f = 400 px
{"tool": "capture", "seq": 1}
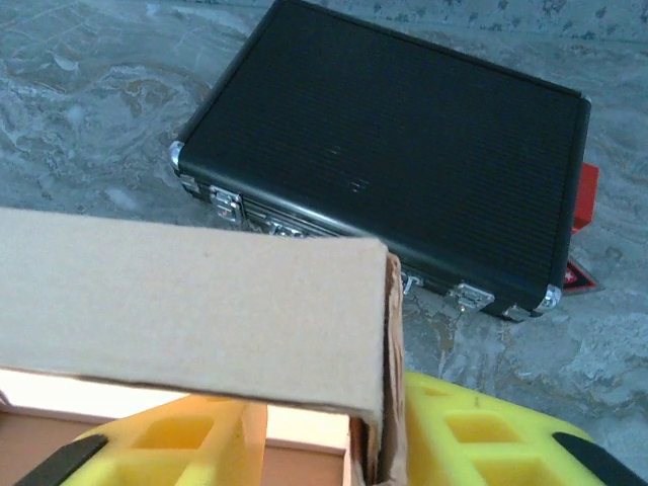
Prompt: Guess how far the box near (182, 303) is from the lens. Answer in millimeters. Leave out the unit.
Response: 65

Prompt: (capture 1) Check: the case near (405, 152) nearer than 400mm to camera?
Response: Yes.

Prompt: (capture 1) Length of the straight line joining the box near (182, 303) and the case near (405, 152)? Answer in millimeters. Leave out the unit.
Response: 261

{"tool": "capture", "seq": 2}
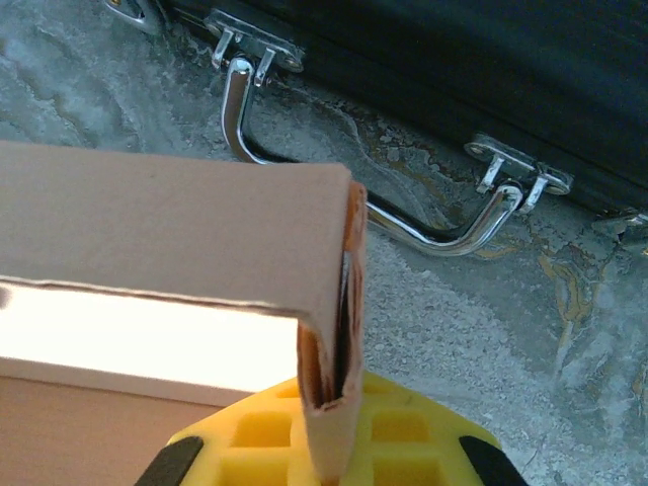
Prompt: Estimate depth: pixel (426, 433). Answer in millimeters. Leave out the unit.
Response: 65

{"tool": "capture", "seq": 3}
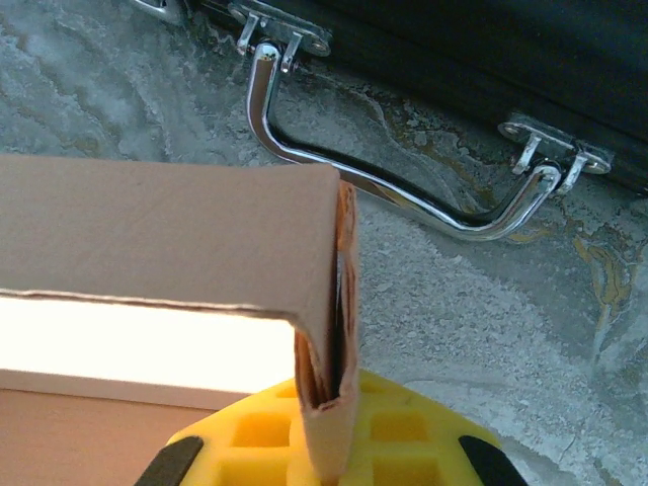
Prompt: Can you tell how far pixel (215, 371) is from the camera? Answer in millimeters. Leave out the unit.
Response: 117

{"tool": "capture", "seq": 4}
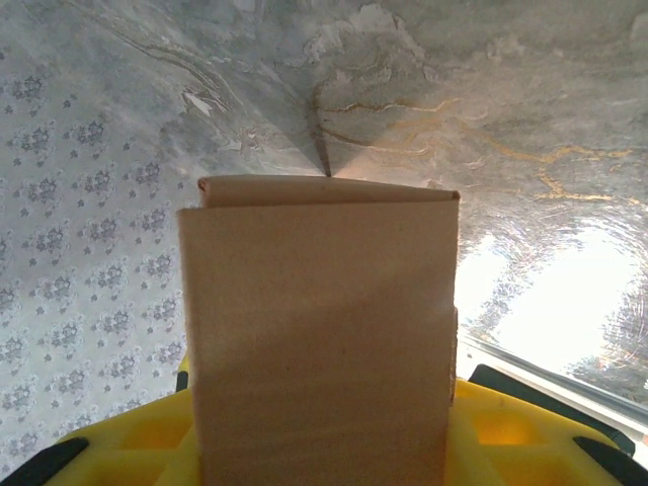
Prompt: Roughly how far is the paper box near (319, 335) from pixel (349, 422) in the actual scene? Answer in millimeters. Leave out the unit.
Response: 16

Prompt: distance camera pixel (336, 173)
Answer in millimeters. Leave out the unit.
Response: 190

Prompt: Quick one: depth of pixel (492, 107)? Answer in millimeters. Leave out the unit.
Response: 87

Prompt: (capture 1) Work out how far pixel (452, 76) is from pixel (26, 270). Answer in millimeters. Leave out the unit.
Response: 341

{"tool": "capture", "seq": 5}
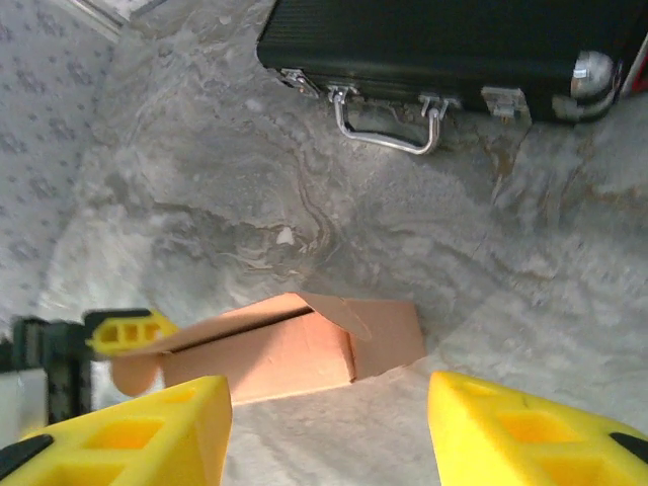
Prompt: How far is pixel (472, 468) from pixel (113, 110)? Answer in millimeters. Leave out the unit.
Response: 780

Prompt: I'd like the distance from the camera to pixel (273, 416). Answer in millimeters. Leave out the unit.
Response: 337

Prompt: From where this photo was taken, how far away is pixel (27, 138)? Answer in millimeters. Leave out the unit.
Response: 682

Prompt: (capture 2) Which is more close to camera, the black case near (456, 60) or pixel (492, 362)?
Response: black case near (456, 60)

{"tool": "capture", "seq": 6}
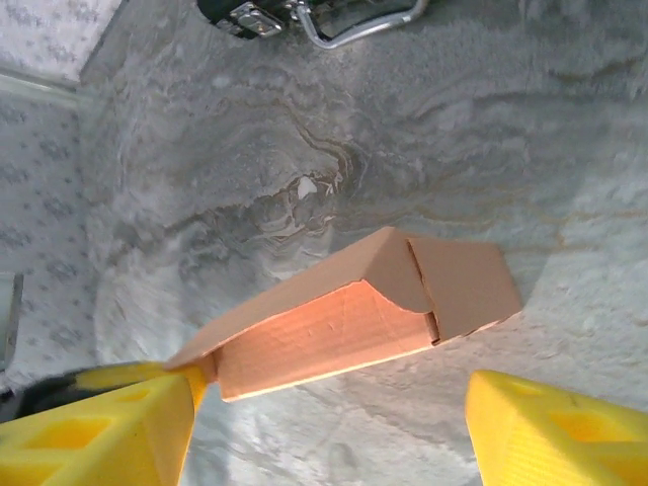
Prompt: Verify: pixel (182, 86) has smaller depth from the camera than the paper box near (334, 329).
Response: No.

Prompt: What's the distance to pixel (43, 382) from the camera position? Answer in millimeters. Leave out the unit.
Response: 196

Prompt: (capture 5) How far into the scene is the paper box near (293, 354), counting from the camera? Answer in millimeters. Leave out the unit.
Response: 208

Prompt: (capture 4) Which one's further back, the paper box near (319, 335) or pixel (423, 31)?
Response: pixel (423, 31)

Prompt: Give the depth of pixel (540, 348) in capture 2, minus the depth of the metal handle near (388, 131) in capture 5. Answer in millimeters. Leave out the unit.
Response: -190

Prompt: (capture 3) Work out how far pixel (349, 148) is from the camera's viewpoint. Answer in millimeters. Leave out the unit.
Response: 153

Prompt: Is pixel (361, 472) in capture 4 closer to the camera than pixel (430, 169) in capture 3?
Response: Yes.

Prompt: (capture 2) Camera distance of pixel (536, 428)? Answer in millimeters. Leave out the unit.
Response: 148

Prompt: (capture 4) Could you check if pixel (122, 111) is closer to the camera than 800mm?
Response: Yes.

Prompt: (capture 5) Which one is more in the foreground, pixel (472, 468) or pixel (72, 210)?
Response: pixel (472, 468)

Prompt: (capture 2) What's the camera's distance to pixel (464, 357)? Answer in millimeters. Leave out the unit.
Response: 150

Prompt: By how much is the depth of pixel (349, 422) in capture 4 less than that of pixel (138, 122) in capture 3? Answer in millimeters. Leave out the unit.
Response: 91

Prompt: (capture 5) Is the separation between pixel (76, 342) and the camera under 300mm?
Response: Yes.

